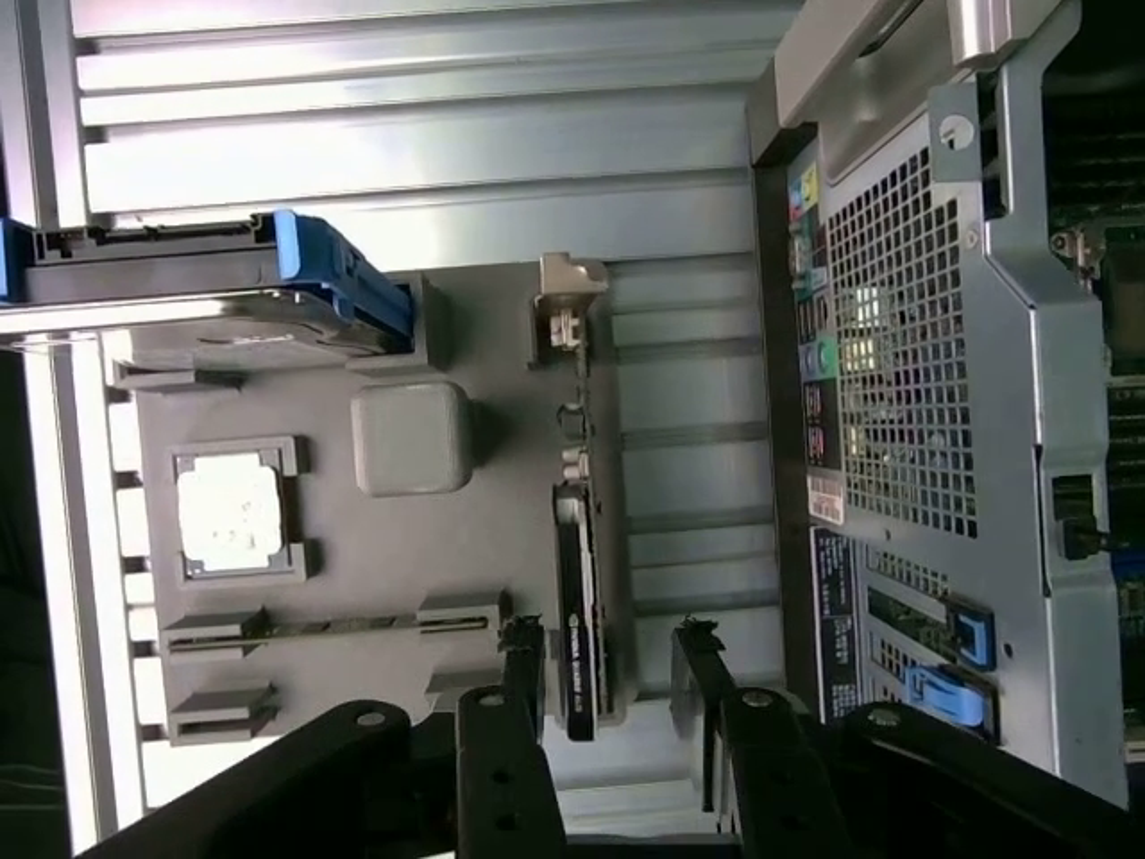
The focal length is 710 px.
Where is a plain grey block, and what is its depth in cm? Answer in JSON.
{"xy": [412, 428], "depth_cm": 18.1}
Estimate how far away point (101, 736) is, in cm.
32.6
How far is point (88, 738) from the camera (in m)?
0.323
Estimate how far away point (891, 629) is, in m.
0.286
